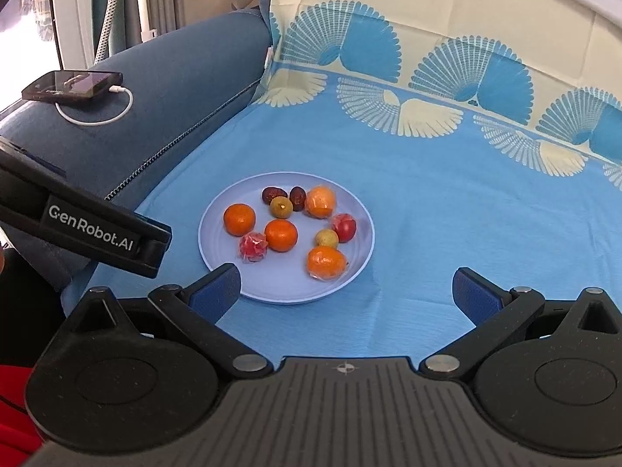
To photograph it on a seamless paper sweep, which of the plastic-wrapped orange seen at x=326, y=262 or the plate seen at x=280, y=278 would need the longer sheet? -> the plate
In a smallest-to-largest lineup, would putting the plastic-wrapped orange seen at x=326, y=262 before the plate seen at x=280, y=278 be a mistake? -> no
